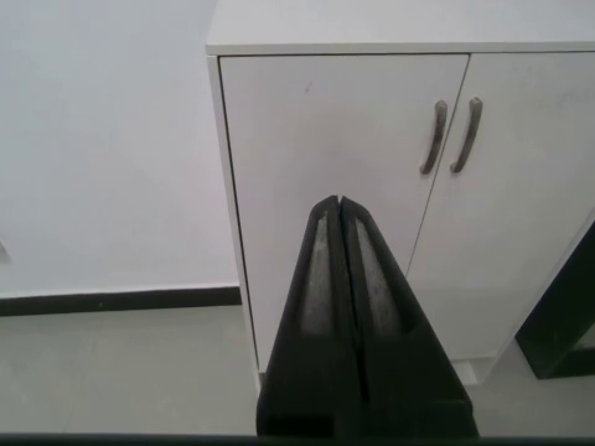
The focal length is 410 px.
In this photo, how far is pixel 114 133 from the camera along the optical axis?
0.662m

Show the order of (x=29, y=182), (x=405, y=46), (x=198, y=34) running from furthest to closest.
(x=29, y=182)
(x=198, y=34)
(x=405, y=46)

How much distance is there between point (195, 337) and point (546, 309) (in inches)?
29.19

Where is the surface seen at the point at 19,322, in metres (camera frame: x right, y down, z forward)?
(-0.640, 0.229, 0.934)

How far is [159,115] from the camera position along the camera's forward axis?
2.123 feet

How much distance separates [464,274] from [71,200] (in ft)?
2.239

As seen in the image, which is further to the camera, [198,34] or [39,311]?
[39,311]

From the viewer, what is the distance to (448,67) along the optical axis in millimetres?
362

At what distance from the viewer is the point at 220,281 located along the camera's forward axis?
36.34 inches

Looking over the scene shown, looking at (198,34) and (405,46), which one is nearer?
(405,46)

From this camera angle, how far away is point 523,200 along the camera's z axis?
0.482 metres

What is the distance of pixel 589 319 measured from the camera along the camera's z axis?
2.252 feet

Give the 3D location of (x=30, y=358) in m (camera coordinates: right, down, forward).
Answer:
(-0.577, 0.294, 0.877)

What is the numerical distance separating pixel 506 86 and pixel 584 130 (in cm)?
11.9

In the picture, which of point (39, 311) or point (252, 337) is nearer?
point (252, 337)

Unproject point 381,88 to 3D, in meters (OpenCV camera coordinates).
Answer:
(0.076, -0.123, 0.371)

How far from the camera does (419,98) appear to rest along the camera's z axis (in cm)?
38.1

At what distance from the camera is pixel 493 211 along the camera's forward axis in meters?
0.490

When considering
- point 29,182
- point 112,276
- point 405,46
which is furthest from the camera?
point 112,276

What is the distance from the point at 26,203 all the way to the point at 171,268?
11.48 inches

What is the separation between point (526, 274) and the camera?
0.584 m

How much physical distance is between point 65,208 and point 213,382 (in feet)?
1.474

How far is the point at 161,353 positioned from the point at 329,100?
2.380 feet
